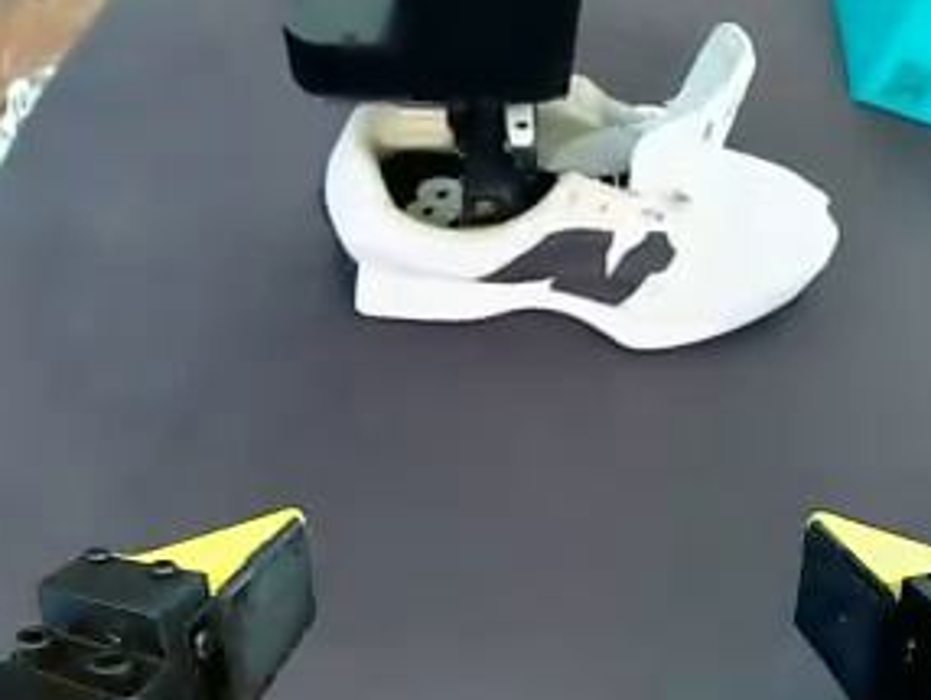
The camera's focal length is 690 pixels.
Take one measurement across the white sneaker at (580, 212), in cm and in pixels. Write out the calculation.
Real size ~ 24.5 cm
Endpoints: (356, 263), (782, 168)
Size in the image = sqrt((782 - 356)**2 + (263 - 168)**2) = 436 px
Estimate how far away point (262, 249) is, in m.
0.389
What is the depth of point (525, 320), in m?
0.390
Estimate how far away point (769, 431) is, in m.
0.377
